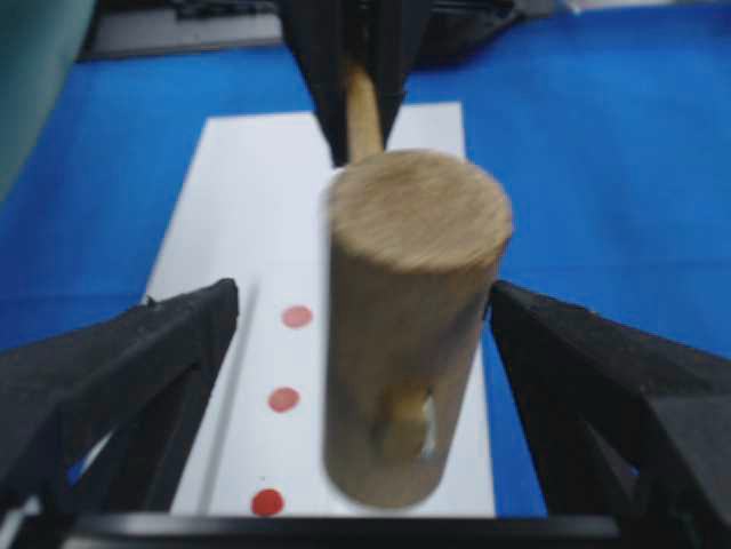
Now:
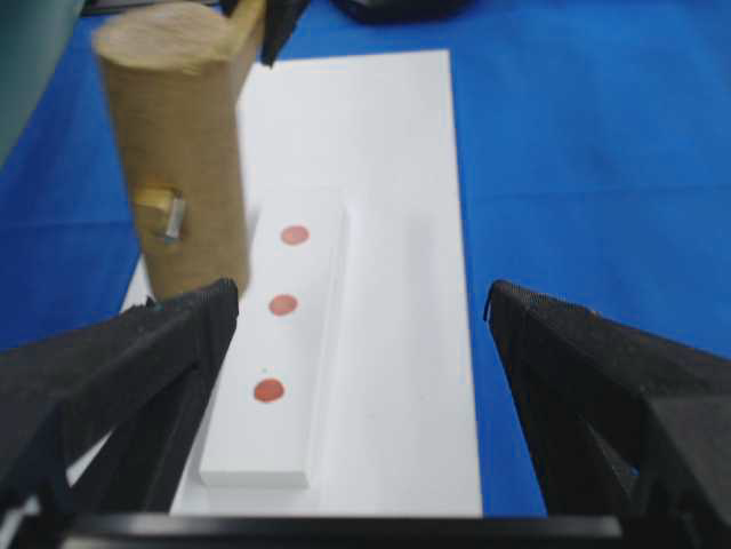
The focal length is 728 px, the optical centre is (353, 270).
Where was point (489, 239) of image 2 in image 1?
hidden
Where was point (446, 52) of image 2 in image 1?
[458, 105]
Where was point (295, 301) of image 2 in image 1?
[296, 395]
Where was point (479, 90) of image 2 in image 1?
[494, 147]
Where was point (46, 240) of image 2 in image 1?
[30, 315]
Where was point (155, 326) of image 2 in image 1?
on the gripper
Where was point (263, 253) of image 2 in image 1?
[262, 337]
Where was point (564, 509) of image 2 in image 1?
on the gripper
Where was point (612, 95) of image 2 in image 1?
[637, 154]
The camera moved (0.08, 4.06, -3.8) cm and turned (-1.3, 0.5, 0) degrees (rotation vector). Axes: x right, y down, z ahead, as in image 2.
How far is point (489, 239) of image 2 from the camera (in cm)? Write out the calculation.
In image 1: hidden, so can't triangulate
Estimated depth ≈ 48.4 cm
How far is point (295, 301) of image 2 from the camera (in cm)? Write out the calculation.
In image 1: (296, 395)
Lens distortion: small
With the camera's turn undone = (296, 395) rotated by (1.3, -0.5, 0) degrees = (290, 378)
Shift in y = 378 - 301 = 77 px
Pixels from centre = 378 - 270 = 108 px
Depth = (focal length · move down - pixels from centre · move ahead) / shift = (728 · 4.06 - 108 · (-3.8)) / 77 = (2955.68 - (-410.4)) / 77 = 3366.08 / 77 = 43.7 cm
